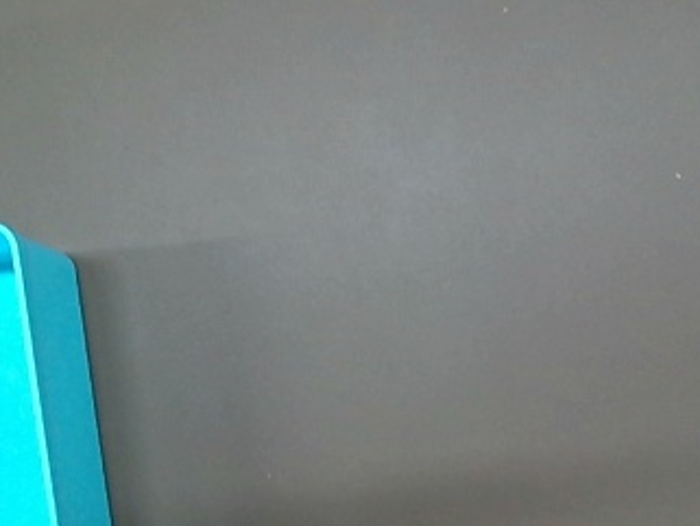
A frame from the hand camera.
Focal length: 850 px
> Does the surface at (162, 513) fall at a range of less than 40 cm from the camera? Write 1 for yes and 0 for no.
0
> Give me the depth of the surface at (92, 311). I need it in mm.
Maybe 559 mm.
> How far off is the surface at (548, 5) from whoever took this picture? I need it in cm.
About 54.8 cm from the camera.
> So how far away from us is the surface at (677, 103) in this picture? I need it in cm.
54.0 cm, roughly.
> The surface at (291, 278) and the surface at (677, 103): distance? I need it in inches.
Around 10.6 in, point to point.
